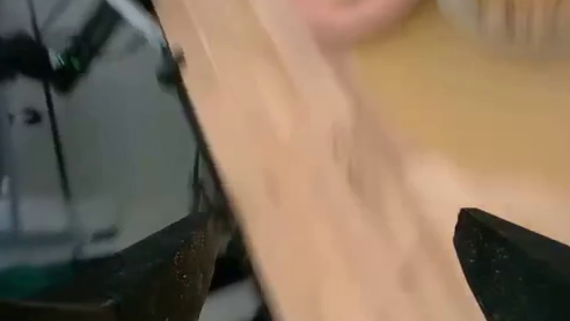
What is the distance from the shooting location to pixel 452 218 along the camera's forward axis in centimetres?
32.5

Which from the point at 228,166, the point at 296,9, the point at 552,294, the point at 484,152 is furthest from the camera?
the point at 228,166

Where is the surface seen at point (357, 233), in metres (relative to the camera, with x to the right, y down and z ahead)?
(0.074, 0.074, 0.376)

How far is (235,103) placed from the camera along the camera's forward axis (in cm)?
49.7

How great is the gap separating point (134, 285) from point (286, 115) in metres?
0.388

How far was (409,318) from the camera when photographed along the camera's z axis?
0.338 m

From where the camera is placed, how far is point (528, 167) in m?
0.294

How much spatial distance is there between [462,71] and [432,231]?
0.149 m

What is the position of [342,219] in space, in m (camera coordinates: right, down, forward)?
(0.060, 0.061, 0.388)

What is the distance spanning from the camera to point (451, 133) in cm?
33.2

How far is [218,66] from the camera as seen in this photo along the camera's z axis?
52.4cm

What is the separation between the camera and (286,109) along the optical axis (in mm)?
445

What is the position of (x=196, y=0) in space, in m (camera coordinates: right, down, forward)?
(-0.133, -0.243, 0.570)

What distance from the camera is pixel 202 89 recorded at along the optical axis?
0.538 meters

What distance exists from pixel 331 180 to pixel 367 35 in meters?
0.159

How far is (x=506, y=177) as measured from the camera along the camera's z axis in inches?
11.91

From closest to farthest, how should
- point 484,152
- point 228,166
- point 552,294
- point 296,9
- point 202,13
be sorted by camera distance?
1. point 552,294
2. point 484,152
3. point 296,9
4. point 228,166
5. point 202,13

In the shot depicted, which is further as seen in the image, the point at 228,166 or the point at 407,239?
the point at 228,166

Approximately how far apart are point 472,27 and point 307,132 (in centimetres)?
19.5

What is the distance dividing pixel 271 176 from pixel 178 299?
367 millimetres

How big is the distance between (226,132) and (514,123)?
0.335 metres

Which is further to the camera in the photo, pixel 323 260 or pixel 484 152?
pixel 323 260

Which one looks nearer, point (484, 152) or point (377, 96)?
point (484, 152)
